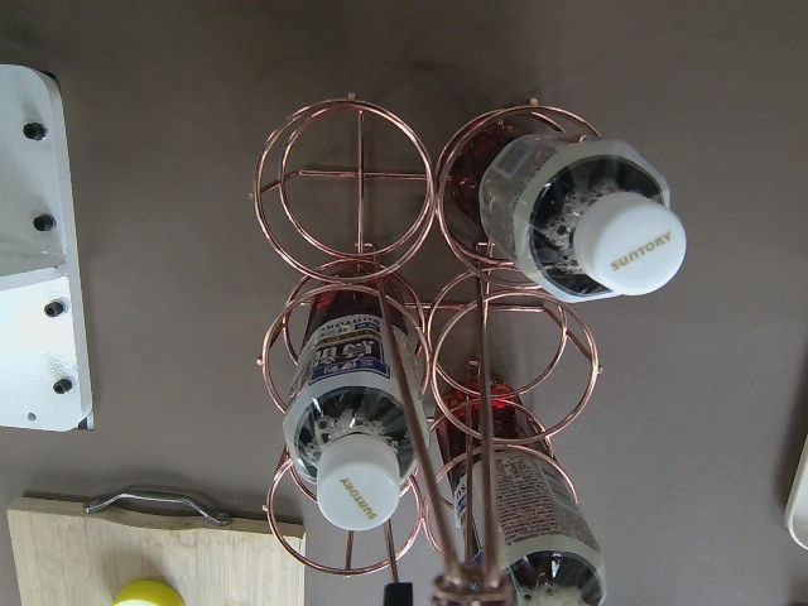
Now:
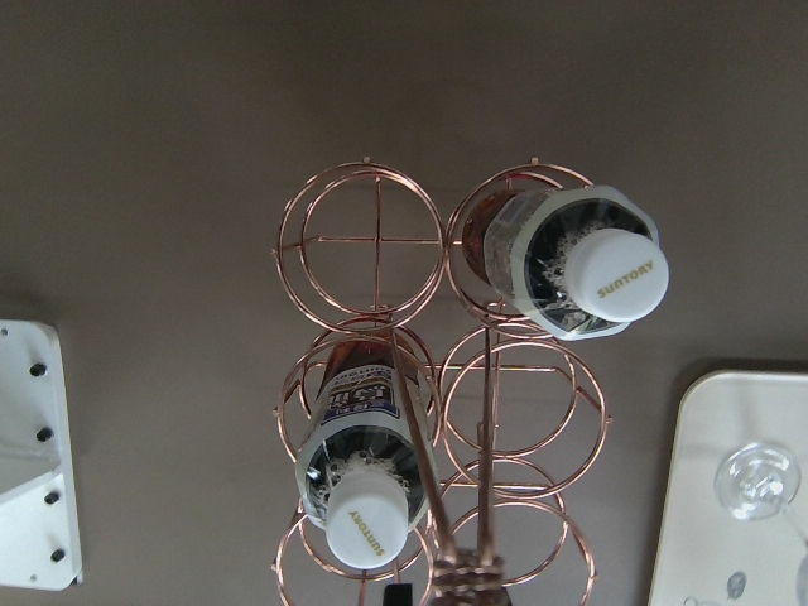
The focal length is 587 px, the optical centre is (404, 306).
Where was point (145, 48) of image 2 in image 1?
out of view
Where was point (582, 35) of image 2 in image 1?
out of view
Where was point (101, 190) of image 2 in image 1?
out of view
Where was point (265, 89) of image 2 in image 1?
out of view
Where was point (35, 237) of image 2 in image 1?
out of view
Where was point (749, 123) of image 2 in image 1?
out of view
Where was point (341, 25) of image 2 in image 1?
out of view
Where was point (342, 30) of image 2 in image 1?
out of view
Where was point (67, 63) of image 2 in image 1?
out of view
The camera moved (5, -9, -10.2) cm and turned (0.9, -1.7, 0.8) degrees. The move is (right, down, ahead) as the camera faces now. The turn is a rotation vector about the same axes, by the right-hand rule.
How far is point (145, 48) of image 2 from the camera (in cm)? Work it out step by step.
Match in image 1: out of view, so can't triangulate
Estimated depth ≈ 44.5 cm
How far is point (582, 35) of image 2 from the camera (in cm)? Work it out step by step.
Match in image 1: out of view, so can't triangulate
Estimated depth ≈ 42.1 cm
